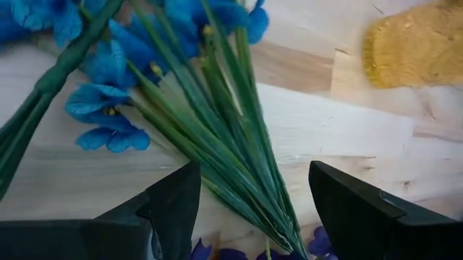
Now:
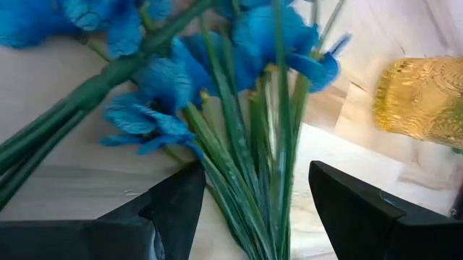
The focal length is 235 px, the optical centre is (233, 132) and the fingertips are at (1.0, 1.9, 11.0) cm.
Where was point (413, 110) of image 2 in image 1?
[404, 63]
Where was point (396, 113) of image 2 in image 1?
[388, 68]
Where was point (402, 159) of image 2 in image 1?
[413, 115]
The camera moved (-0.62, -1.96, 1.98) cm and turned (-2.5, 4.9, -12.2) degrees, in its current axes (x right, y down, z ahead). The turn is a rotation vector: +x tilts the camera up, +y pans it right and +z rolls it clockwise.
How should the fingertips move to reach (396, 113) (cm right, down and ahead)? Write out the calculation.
In image 1: (388, 68)
Lens distortion: small
With the camera's turn undone = (388, 68) rotated by (2.5, -4.9, 12.2) degrees = (372, 91)
Disparity in x = 372 - 396 = -24 px
Pixels from centre = 372 - 233 = 139 px
Depth = (focal length * move right - pixels from centre * move ahead) / disparity = (235 * (-0.62) - 139 * 1.98) / (-24) = (-145.7 - 275.22) / (-24) = -420.92 / (-24) = 17.5 cm
Right of the camera: about 12.3 cm
Down from the camera: about -1.5 cm
Offset = (right, down, depth) - fingertips = (12.3, -1.5, 17.5) - (1.0, 1.9, 11.0) = (11.3, -3.4, 6.5) cm
Between the fingers? no
